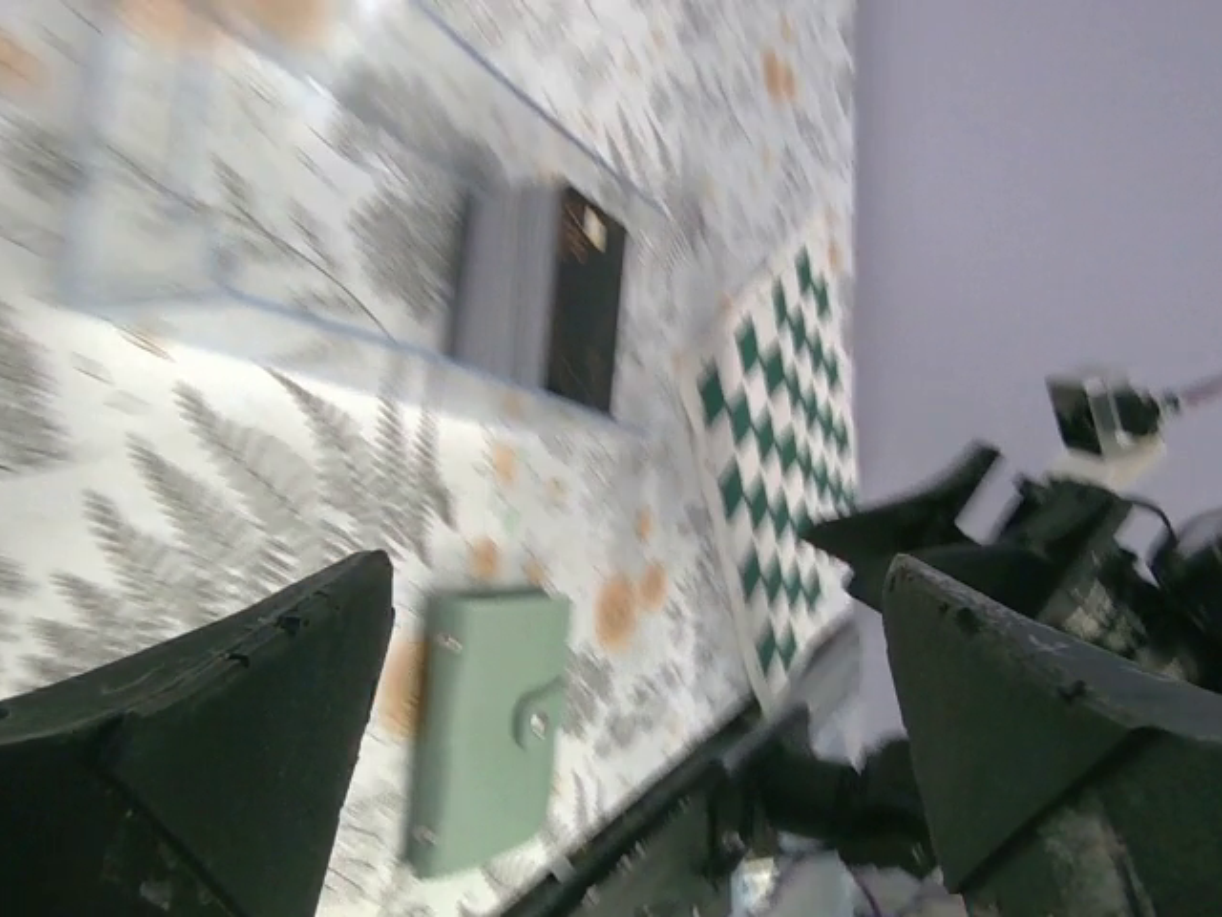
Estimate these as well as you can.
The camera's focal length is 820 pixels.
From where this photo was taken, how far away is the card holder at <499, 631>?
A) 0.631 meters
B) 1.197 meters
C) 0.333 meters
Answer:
C)
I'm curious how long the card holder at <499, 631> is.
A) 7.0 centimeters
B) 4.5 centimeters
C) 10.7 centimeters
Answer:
C)
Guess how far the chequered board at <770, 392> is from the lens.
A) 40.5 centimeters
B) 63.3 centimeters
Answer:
B)
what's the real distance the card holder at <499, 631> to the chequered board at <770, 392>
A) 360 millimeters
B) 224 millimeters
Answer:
A)
